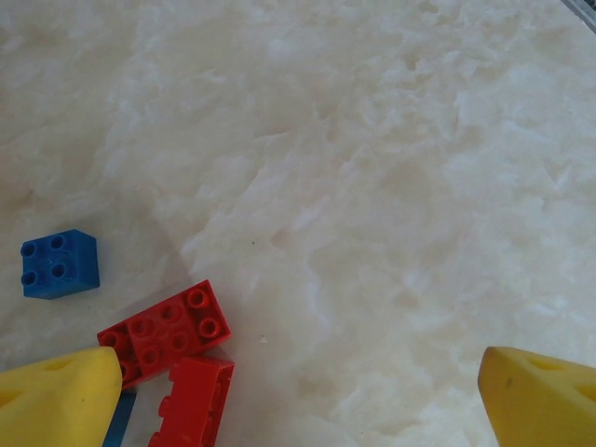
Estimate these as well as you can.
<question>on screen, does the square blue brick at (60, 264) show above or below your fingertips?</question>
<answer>above</answer>
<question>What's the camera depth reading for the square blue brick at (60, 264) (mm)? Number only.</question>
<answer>195</answer>
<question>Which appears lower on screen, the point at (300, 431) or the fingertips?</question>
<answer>the point at (300, 431)</answer>
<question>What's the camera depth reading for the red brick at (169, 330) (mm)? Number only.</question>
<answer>184</answer>
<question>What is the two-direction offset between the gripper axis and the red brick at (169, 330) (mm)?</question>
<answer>left 65 and down 54</answer>
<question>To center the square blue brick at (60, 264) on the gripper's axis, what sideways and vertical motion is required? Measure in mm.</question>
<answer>left 128 and down 30</answer>
